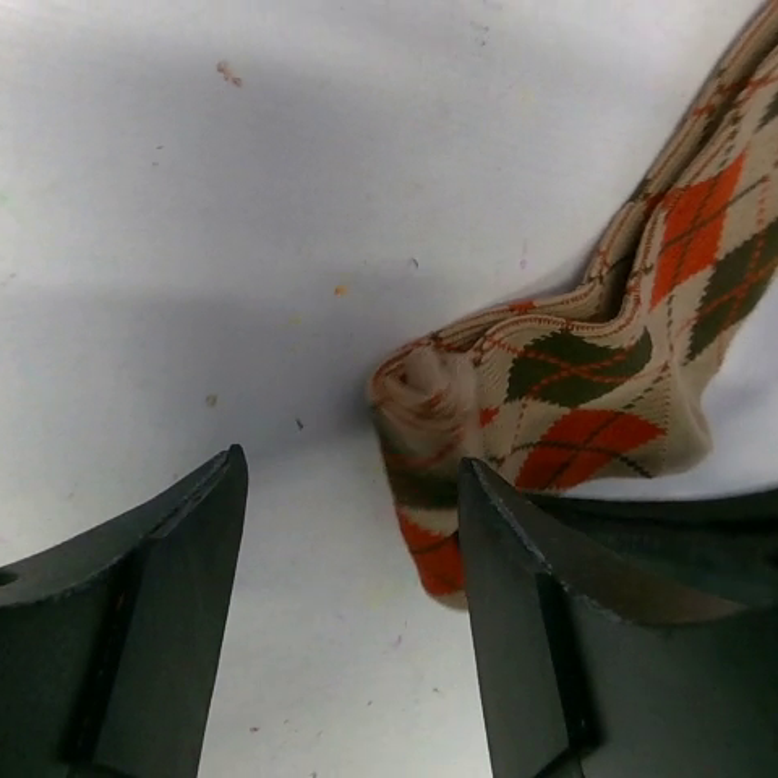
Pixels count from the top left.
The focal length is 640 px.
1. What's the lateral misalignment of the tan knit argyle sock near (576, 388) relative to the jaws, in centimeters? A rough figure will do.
Probably 7 centimeters to the right.
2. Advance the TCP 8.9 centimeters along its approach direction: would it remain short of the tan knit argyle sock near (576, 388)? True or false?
False.
